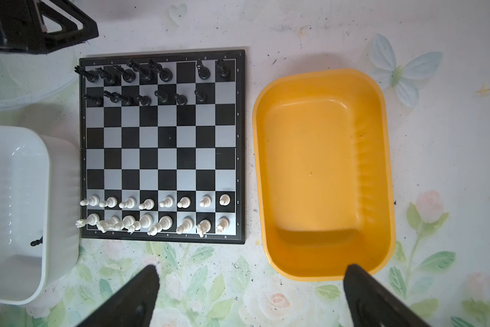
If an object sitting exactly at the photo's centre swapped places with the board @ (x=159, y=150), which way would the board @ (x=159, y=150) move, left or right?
right
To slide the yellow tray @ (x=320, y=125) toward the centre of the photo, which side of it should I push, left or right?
right
